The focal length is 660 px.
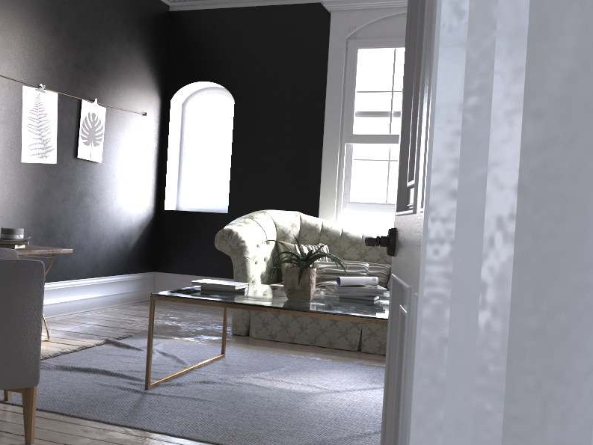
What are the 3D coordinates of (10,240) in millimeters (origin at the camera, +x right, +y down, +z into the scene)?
(-2059, 129, 4709)

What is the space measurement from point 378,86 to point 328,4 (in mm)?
1030

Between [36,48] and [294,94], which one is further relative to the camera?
[294,94]

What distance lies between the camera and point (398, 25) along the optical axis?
699cm

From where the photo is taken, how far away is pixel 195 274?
25.5 feet

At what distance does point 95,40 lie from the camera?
658cm

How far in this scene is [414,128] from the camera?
1680 mm

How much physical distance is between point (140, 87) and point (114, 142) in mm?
815

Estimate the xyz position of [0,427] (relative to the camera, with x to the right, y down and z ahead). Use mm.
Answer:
(-1366, 946, 3005)

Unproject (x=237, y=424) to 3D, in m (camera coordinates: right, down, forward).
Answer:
(-0.29, 1.00, 3.28)

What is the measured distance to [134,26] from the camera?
7.23 m

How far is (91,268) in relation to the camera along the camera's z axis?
672cm

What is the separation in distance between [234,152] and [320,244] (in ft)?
5.97

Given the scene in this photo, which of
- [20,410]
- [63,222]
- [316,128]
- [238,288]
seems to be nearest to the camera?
[20,410]

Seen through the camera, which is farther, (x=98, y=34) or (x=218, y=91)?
(x=218, y=91)

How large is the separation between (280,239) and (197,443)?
3.55m

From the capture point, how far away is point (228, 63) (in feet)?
25.2

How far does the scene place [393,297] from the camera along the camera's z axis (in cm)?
178

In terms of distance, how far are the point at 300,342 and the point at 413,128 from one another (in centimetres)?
410

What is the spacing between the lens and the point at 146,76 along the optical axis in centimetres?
752

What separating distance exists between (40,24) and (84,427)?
4046 mm

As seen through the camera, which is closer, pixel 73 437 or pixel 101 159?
pixel 73 437

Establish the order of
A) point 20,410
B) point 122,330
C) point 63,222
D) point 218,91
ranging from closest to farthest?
point 20,410
point 122,330
point 63,222
point 218,91
